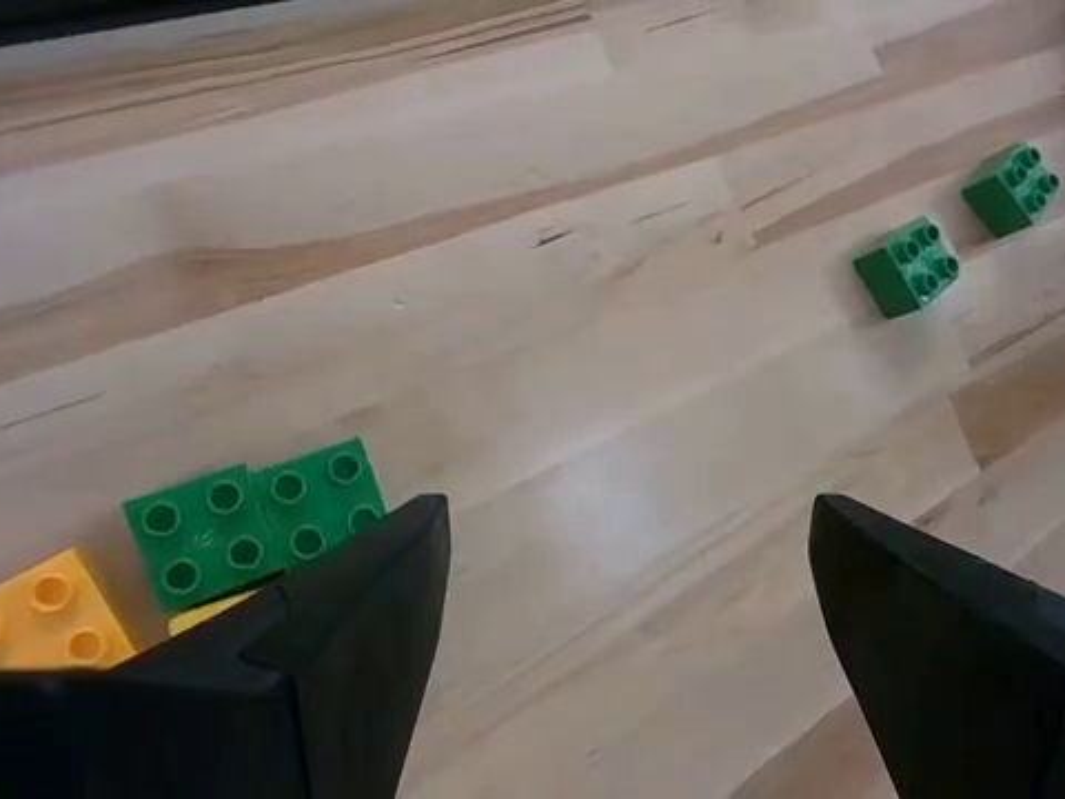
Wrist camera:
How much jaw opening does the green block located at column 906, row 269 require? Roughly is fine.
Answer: Approximately 4 cm
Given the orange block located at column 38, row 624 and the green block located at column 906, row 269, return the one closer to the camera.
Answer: The orange block
